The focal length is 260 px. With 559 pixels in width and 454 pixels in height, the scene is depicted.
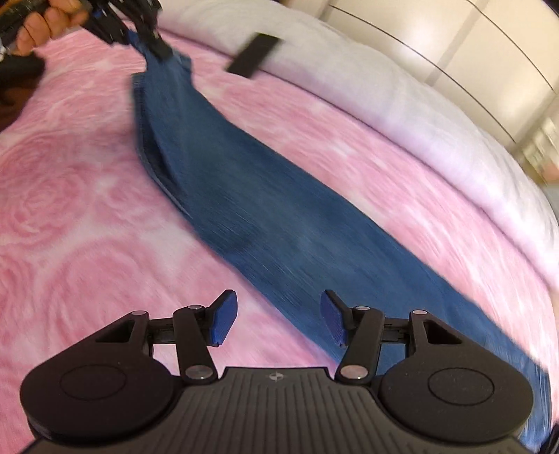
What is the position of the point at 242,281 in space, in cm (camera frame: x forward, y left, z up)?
(24.7, 3.2, -4.2)

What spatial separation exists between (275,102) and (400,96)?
32.3 centimetres

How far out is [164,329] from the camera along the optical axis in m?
0.085

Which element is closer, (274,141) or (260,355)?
(260,355)

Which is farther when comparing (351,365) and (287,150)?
(287,150)

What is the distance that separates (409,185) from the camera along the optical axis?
48.1cm

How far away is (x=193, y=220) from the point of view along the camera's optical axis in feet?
0.856

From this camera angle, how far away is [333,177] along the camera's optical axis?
398 millimetres

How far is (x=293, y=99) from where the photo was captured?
0.516 meters

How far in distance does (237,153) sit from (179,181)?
0.100m

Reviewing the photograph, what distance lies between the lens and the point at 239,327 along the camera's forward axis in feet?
0.721

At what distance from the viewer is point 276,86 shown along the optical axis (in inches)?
20.78

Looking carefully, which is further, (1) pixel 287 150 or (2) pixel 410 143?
(2) pixel 410 143

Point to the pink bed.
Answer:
[87, 244]

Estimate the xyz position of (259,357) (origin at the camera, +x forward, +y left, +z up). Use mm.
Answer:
(207, 15, -104)

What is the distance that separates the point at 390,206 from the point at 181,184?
331 mm

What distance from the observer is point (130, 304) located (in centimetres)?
19.4

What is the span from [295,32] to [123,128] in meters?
0.534
